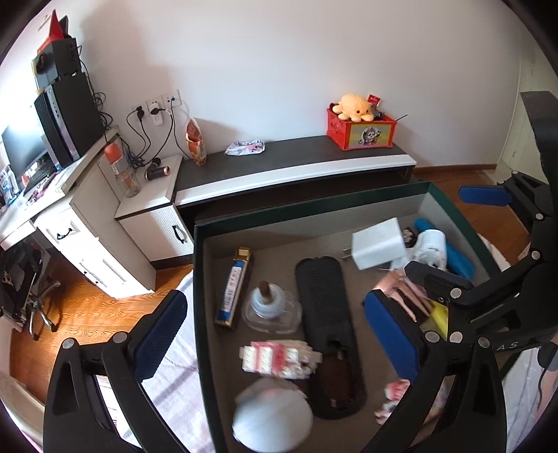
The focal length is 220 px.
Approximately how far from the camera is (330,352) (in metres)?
0.14

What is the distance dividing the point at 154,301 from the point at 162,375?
987 millimetres

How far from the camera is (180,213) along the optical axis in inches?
34.07

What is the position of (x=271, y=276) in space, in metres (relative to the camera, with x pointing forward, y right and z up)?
(0.209, -0.002, -0.046)

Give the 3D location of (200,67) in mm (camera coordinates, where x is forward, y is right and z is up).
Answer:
(724, -335, 734)

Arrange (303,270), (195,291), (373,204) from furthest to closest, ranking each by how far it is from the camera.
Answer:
1. (373,204)
2. (303,270)
3. (195,291)

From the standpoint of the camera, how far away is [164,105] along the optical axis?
31.70 inches

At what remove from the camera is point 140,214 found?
30.61 inches

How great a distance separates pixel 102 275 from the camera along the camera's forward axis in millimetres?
773

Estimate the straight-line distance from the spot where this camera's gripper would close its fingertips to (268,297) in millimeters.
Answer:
10

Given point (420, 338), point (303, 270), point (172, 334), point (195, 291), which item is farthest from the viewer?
point (303, 270)

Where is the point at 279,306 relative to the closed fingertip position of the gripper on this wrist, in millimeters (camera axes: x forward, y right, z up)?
(8, 4, -17)

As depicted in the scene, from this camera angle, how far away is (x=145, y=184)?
85.4 centimetres

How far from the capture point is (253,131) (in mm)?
1033

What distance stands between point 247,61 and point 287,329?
1043 millimetres

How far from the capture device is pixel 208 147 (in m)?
1.04

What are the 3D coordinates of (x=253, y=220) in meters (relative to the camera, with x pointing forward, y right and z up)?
(0.198, -0.020, 0.009)

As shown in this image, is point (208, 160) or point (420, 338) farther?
point (208, 160)

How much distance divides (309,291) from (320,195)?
0.79m

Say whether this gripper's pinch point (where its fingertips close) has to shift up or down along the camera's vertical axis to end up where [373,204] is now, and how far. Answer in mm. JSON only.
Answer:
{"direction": "up", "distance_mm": 62}

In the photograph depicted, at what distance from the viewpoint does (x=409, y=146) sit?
126.7cm

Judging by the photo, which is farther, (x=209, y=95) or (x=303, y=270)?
(x=209, y=95)

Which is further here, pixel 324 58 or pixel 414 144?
pixel 414 144

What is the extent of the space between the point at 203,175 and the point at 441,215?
90.8 cm

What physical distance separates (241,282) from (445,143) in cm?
200.1

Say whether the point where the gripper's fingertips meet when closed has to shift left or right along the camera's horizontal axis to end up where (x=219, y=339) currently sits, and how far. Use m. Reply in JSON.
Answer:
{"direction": "left", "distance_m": 0.045}

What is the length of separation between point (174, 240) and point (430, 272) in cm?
100.5
